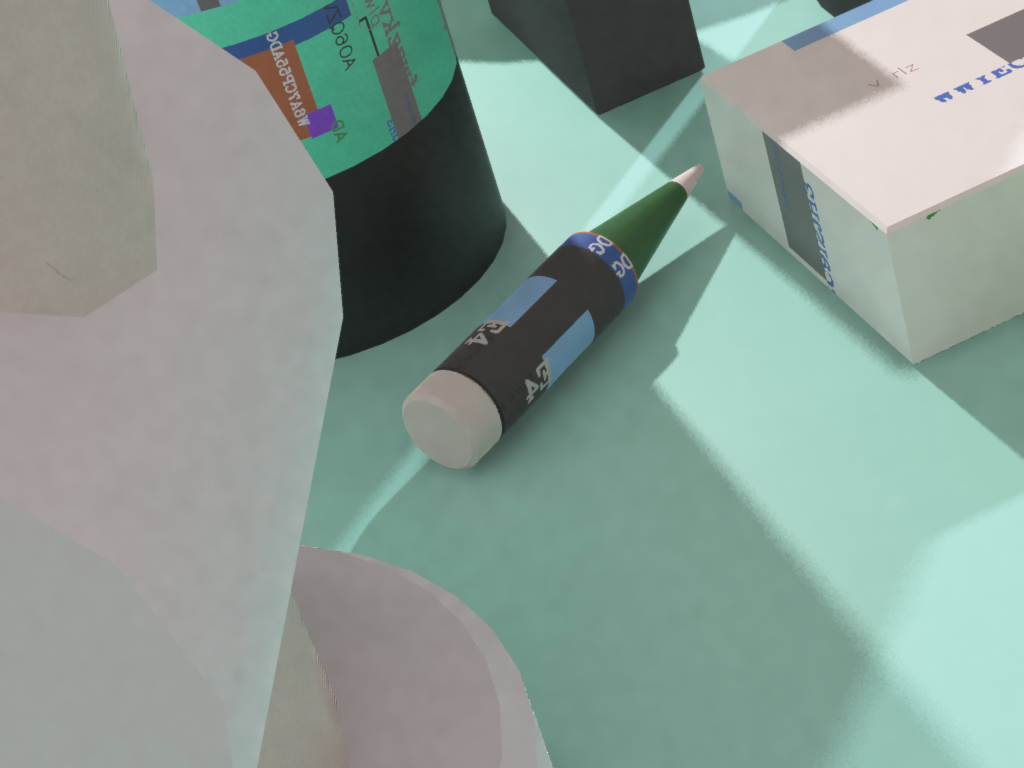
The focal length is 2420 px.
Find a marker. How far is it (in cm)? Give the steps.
Location: (539, 331)
Edges: (530, 276), (593, 339)
Size in pixels = sqrt((593 - 530)**2 + (339 - 276)**2) = 89 px
Real size ~ 1.7 cm
Distance = focal length * real size / size in pixels = 2420 * 1.7 / 89 = 46.2 cm
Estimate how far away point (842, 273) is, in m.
0.454
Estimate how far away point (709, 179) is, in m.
0.510
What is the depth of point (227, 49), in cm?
45.1
